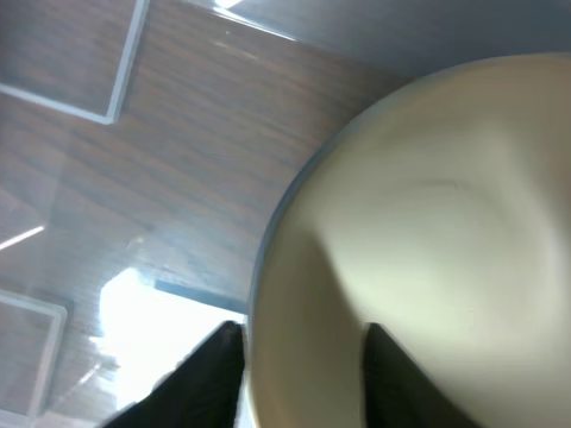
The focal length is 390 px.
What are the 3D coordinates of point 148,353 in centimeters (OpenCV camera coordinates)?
(-7.5, 7.6, 21.3)

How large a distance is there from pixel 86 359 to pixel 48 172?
10.2cm

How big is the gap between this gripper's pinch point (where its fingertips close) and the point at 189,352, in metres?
0.14

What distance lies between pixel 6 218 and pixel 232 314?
12.8 cm

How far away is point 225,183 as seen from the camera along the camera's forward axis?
0.658ft

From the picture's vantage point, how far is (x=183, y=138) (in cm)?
19.8

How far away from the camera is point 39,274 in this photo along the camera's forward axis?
208 millimetres

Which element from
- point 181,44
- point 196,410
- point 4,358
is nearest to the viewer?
point 196,410

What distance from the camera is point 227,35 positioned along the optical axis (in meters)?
0.19

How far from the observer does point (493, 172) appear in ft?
0.46

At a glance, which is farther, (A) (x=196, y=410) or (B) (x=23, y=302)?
(B) (x=23, y=302)

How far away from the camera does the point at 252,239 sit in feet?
0.67

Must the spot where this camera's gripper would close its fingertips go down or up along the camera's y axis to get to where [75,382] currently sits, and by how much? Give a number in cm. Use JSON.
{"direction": "down", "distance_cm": 5.8}

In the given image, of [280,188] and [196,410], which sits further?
[280,188]

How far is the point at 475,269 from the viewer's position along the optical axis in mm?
153

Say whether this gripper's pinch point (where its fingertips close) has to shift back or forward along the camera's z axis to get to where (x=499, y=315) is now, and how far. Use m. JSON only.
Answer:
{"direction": "forward", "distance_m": 0.057}

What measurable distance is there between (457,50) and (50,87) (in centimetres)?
20.7

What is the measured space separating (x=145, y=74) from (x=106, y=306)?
12.3cm

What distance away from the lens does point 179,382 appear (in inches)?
2.69

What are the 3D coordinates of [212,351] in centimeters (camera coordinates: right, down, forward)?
(-1.5, 2.8, 8.0)

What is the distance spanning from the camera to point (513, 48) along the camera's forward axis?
0.19 metres

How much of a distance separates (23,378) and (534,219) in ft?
0.87

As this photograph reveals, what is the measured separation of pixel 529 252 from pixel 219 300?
0.486ft

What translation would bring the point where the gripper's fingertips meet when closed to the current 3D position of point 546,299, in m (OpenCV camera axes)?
(0.100, -0.001, 0.053)

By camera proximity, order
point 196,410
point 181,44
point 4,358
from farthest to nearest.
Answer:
point 4,358 → point 181,44 → point 196,410

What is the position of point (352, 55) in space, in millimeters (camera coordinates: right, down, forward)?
(34, -81, 194)
